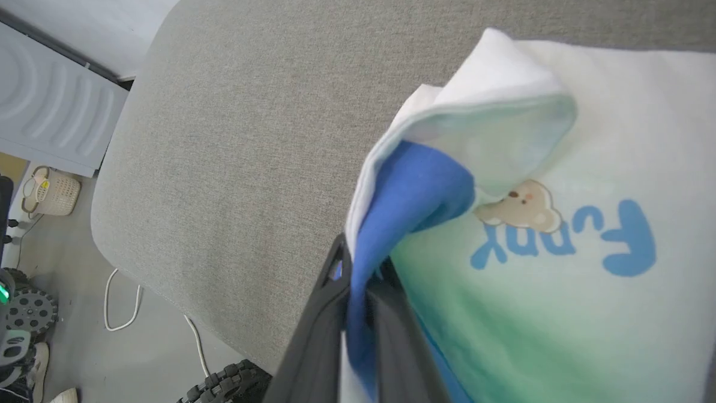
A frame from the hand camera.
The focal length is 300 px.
**Question:** Need depth of point (168, 93) from the camera. Give it in cm. A rough figure will do. Tell me briefly.
**Answer:** Estimated at 43 centimeters.

**Question:** Need depth of point (231, 158) from the camera. Give it in cm. A rough figure will do. Tell me briefly.
**Answer:** Estimated at 28 centimeters.

**Question:** Need depth of point (165, 214) from the camera. Give it in cm. A rough figure will do. Tell me briefly.
**Answer:** Estimated at 34 centimeters.

**Question:** Need depth of point (63, 293) from the camera. Give it in cm. A rough figure will do. Tell me briefly.
**Answer:** Estimated at 132 centimeters.

**Question:** Need depth of point (269, 283) from the camera. Give it in cm. A rough figure will do. Tell me briefly.
**Answer:** Estimated at 22 centimeters.

